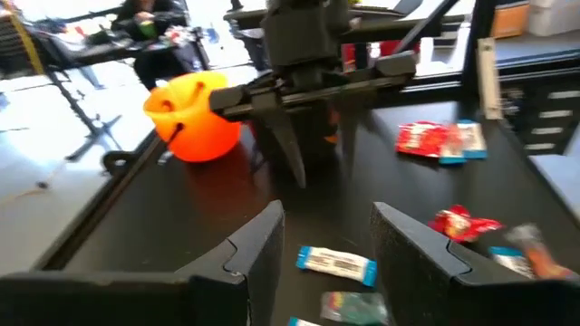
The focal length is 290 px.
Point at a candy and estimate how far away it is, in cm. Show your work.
Location: (347, 265)
Edge pixels: (298, 254), (375, 274)
Apparent size = √((375 − 298)² + (274 − 254)²) = 80 px
True size ≈ 9.9 cm
Distance from the camera = focal length × true size / apparent size = 290 × 9.9 / 80 = 35.9 cm
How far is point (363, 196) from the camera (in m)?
0.450
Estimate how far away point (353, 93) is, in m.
0.250
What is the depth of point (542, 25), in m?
2.485
